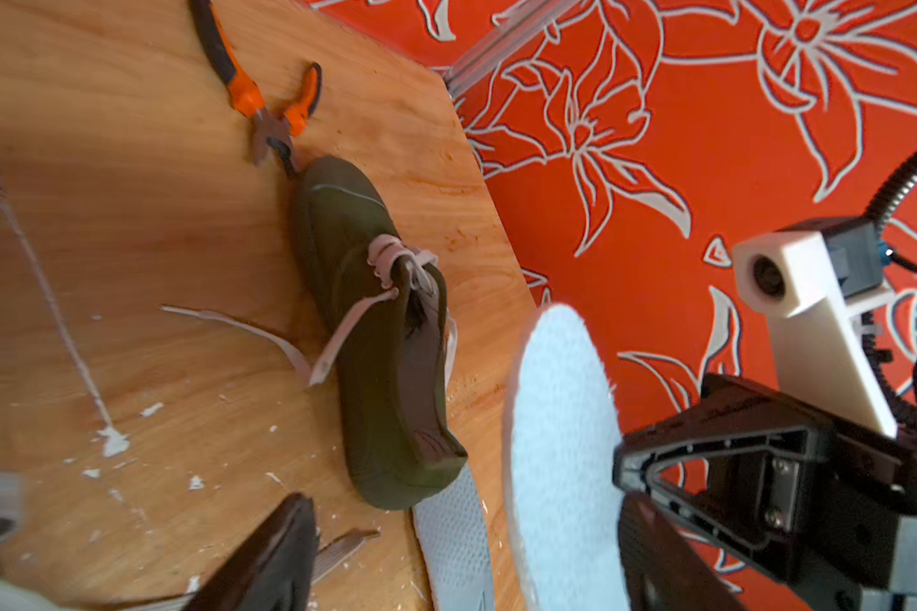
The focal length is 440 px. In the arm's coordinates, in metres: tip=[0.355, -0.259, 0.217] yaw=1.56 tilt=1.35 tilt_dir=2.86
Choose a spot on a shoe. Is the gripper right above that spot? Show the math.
Shoe: pixel (379, 331)
Going straight down, the gripper lands at: (110, 608)
Gap right in the image ≈ 0.067 m
Gap up in the image ≈ 0.138 m
Image right, in the arm's axes = (cos(yaw), sin(yaw)) = (cos(1.56), sin(1.56)) = (0.011, 1.000)
Image up, in the arm's axes = (-sin(yaw), cos(yaw)) = (-1.000, 0.011)
Move = gap right × image right + gap up × image up = 0.067 × (0.011, 1.000) + 0.138 × (-1.000, 0.011) = (-0.137, 0.069) m
New position = tip + move = (0.355, -0.259) + (-0.137, 0.069) = (0.218, -0.190) m
Distance to move = √((-0.137)² + 0.069²) = 0.153 m
Lined up (within 0.02 m)? 0.153 ≥ 0.02, so no
